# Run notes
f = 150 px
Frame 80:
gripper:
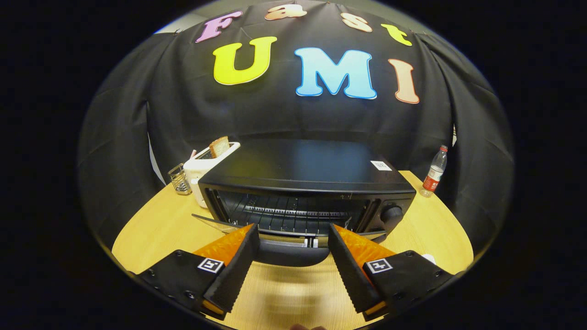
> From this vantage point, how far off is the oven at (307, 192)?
6.5 in from the camera.
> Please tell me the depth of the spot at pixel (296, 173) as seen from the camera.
7.7 in.
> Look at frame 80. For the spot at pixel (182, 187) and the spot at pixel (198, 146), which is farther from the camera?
The spot at pixel (198, 146), it's more distant.
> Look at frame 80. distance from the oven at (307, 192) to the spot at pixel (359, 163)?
I'd say 4.8 in.
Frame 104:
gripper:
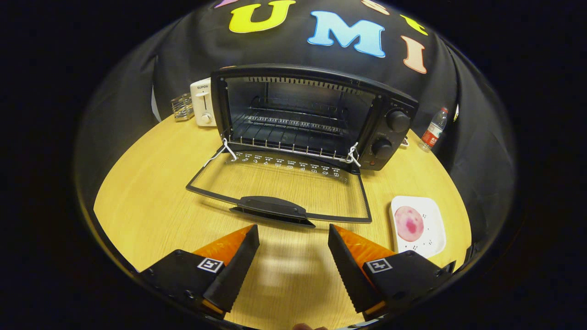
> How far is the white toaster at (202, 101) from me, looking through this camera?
Roughly 11.8 in.
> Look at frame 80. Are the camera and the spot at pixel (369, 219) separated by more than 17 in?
no
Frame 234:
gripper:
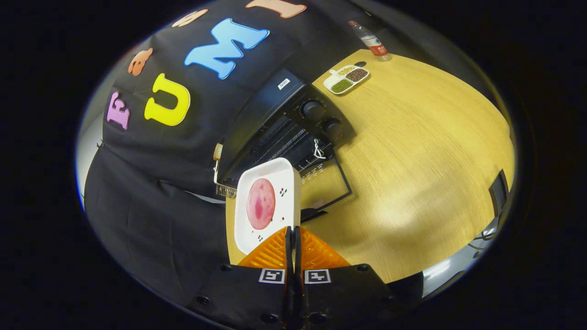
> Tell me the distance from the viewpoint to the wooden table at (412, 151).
It's 8.6 in away.
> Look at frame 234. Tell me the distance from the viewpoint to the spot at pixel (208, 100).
The spot at pixel (208, 100) sits about 20.7 in away.
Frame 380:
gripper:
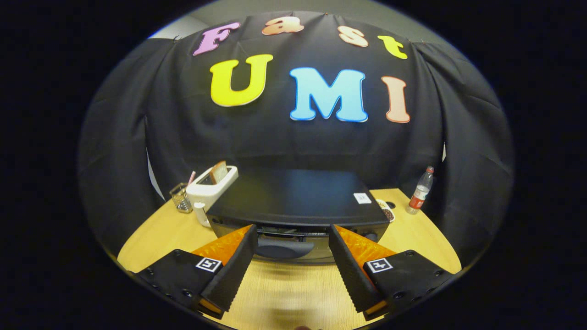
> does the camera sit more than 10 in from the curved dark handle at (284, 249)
no
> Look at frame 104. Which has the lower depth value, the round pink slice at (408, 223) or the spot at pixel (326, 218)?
The spot at pixel (326, 218) is closer to the camera.
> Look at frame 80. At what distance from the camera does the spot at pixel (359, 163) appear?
The depth is 9.1 in.
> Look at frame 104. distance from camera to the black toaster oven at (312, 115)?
The camera is 15.6 in from the black toaster oven at (312, 115).
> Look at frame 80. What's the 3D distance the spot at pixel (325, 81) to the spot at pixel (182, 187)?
~28.2 in
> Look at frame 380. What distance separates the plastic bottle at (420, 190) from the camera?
15.8 in from the camera.
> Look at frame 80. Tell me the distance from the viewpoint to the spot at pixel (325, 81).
That's 19.1 in.
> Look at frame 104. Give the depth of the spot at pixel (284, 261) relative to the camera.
It's 5.7 in away.
